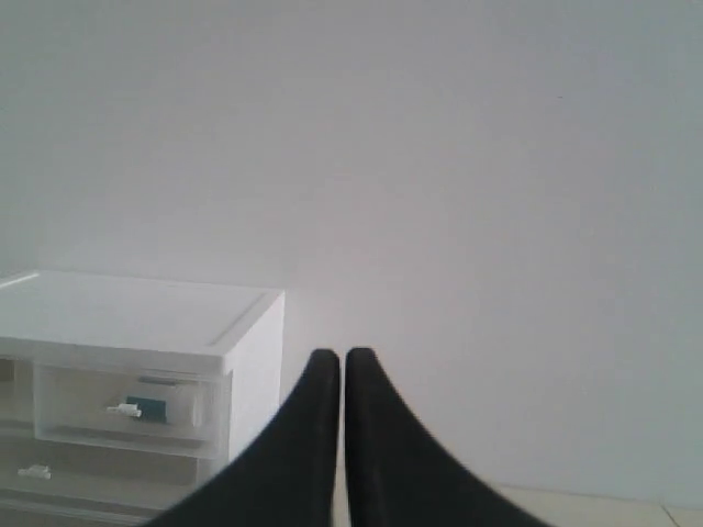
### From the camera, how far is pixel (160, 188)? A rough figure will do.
0.69 metres.

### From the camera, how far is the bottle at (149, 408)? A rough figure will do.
0.48 metres.

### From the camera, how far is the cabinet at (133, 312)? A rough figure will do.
0.58 metres.

